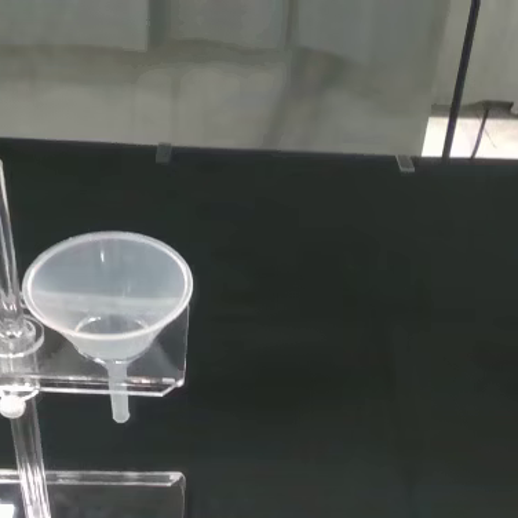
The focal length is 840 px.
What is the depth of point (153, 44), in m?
1.15
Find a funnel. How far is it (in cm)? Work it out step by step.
Location: (106, 296)
Edge pixels: (73, 345), (183, 259)
Apparent span = √((183 − 73)² + (345 − 259)²) = 140 px
Physical span ≈ 7.7 cm
Depth = focal length × physical span / apparent span = 840 × 7.7 / 140 = 46.2 cm
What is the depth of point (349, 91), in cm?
121.1
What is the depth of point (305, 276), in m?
0.84
